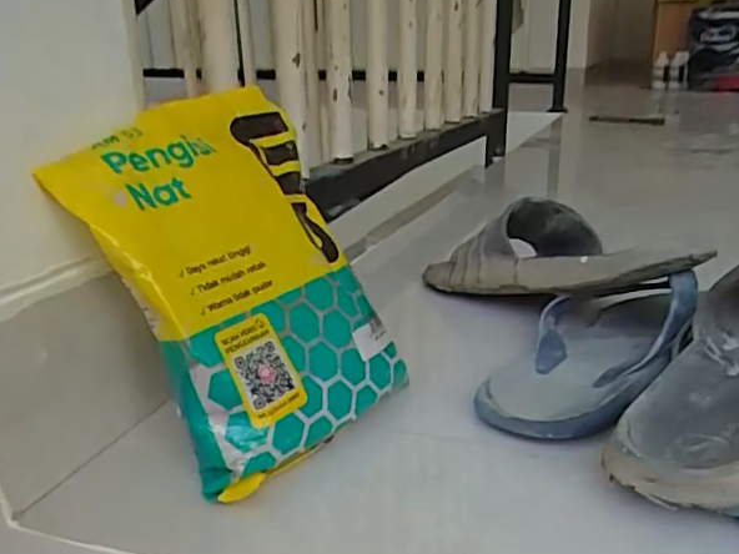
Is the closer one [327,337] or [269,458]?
[269,458]

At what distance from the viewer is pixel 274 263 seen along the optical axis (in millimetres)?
377

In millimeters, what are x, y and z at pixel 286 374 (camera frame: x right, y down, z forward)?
(-42, 50, 357)

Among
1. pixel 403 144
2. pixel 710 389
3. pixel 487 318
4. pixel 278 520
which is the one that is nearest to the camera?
pixel 278 520

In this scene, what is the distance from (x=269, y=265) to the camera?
0.374 meters

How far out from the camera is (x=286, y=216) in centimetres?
40.5

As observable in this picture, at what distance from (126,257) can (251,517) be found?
0.134m

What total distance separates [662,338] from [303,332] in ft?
0.731

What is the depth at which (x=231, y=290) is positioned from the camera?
0.355 m

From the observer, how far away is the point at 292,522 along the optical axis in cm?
33.1

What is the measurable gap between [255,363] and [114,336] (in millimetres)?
109

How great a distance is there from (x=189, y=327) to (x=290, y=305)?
63mm

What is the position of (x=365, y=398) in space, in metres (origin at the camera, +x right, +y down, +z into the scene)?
(-0.002, 0.069, 0.396)

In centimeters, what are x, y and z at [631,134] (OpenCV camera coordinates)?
(77.2, -41.7, 206.8)

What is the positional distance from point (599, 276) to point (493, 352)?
0.314 ft

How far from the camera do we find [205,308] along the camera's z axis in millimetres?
339

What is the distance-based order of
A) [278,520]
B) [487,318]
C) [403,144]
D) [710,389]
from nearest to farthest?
[278,520] → [710,389] → [487,318] → [403,144]

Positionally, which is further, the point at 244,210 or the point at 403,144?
the point at 403,144

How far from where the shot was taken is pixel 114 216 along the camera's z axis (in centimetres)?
33.0

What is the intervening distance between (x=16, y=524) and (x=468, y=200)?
1.085 metres

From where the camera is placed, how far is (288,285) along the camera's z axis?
37.9 centimetres

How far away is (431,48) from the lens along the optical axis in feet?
3.286

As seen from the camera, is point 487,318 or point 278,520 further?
point 487,318
